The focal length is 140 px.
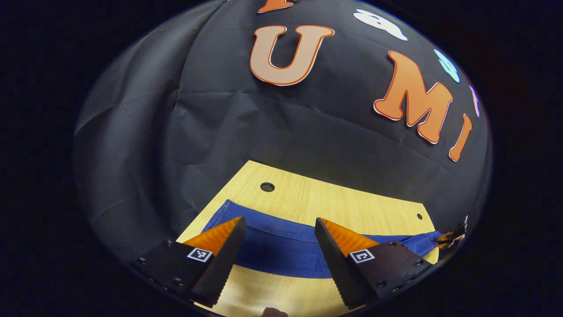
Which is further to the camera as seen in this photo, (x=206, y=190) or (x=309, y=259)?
(x=206, y=190)

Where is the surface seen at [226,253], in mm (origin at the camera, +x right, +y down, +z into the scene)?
(-43, 80, 81)

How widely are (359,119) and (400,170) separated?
36.1cm

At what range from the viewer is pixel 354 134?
17.09 inches

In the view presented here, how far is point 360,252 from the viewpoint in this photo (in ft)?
0.210

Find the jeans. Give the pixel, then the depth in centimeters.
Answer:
(281,251), 30.6 centimeters

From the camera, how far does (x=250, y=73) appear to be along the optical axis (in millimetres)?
409

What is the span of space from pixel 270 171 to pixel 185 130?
468mm

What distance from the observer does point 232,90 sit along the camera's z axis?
0.460 meters

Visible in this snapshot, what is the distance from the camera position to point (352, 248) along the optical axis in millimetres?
76

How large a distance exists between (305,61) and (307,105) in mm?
169

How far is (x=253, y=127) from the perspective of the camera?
55.4cm

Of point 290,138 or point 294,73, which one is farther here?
point 290,138

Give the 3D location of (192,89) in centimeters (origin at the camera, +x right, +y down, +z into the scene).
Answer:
(-38.1, -35.1, 43.8)

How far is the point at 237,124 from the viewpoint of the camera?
556 millimetres

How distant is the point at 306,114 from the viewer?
44.5 centimetres

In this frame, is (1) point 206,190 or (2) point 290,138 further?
(1) point 206,190

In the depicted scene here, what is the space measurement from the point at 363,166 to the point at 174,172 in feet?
2.983
